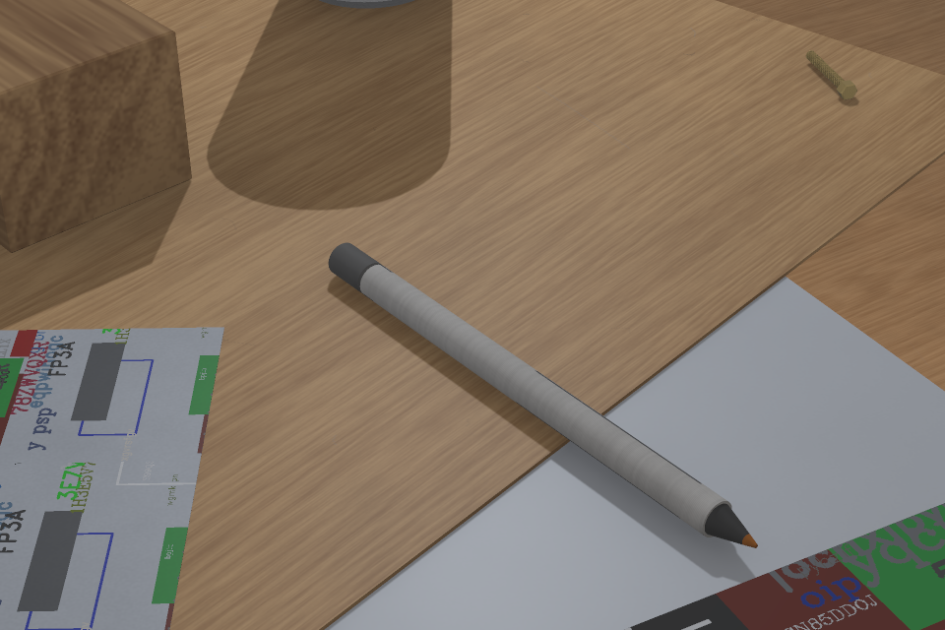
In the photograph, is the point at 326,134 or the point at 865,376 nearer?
the point at 865,376

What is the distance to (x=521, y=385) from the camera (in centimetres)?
40.7

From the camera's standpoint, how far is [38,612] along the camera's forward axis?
1.180ft

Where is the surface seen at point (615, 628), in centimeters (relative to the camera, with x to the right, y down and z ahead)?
(2.7, 6.0, 35.6)

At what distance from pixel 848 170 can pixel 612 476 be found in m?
0.144

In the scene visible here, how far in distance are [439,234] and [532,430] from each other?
8.4cm

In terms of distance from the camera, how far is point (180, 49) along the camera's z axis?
0.561 meters

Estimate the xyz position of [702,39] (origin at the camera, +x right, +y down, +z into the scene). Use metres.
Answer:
(0.070, -0.083, 0.562)

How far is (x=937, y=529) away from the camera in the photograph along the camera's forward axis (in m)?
0.317

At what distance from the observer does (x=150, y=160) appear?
0.484 metres

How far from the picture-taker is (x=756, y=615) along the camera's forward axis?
300 mm

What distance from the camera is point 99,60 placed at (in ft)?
1.509

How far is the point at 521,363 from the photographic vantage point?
411 mm

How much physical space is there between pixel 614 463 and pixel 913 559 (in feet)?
0.292

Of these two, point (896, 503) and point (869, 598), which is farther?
point (896, 503)

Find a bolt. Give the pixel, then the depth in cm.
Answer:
(842,85), 52.7 cm

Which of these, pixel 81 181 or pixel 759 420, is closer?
pixel 759 420

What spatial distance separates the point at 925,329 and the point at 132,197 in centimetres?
129.1
